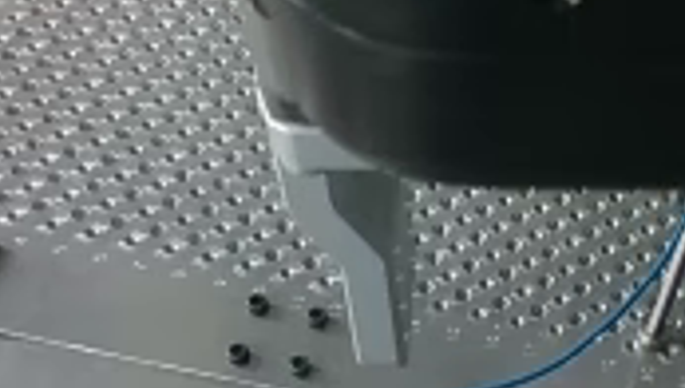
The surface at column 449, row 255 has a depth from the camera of 63 centimetres.
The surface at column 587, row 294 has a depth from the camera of 61 centimetres.
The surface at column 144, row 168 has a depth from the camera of 67 centimetres.
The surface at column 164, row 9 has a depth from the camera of 76 centimetres.
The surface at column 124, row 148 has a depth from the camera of 68 centimetres.
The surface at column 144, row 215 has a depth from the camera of 65 centimetres.
